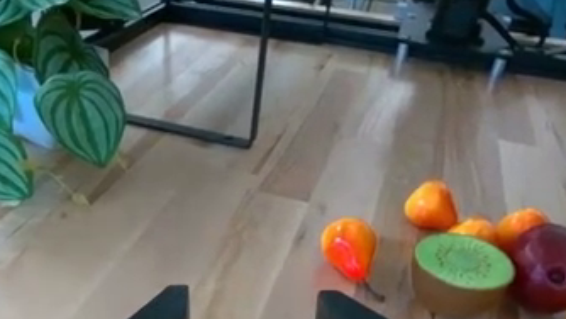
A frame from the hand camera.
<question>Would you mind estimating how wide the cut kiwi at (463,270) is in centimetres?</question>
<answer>4.9</answer>
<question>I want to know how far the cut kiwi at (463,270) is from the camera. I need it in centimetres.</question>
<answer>28.3</answer>
